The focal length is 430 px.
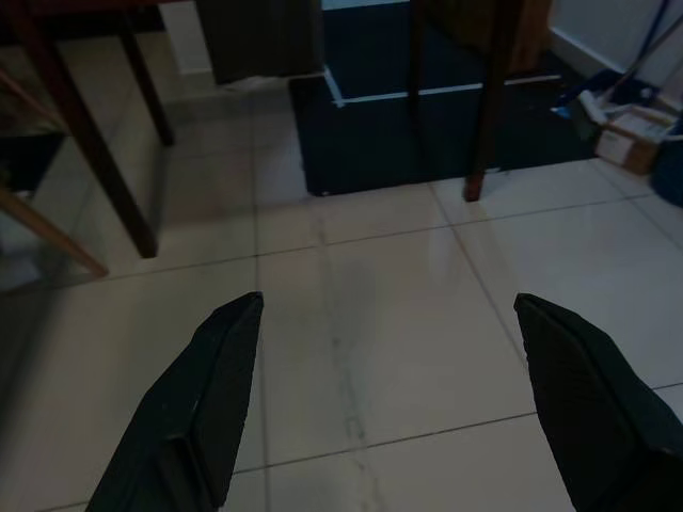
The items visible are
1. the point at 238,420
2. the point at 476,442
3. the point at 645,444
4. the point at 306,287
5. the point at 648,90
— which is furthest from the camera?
the point at 648,90

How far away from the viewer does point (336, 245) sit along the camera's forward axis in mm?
1152

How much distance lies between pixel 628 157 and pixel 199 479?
1532mm

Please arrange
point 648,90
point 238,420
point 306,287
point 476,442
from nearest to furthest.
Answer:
point 238,420
point 476,442
point 306,287
point 648,90

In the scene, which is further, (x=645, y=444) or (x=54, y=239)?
(x=54, y=239)

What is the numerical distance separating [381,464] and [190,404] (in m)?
0.801

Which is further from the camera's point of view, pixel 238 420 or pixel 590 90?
pixel 590 90

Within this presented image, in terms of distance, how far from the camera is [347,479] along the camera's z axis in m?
0.767

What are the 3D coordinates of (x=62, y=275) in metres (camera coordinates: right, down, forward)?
(-0.735, 0.064, 1.139)

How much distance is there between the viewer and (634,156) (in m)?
1.271

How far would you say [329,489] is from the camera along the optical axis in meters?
0.758

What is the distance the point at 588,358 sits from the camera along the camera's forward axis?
0.079m

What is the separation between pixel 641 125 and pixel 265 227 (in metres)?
1.140

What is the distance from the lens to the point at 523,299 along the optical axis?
0.368 ft

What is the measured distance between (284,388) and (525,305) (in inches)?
33.08

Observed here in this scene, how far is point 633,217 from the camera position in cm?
116.9

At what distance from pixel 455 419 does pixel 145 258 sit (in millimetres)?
868

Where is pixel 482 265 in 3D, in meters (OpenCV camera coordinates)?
(0.348, 0.034, 1.078)

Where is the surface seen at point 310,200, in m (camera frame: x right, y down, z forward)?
(-0.095, -0.152, 1.289)

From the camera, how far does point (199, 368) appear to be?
0.077m

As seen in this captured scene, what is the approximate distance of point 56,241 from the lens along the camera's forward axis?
981 mm

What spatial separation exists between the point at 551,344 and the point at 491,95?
105.1 cm

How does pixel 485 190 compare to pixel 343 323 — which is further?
pixel 485 190
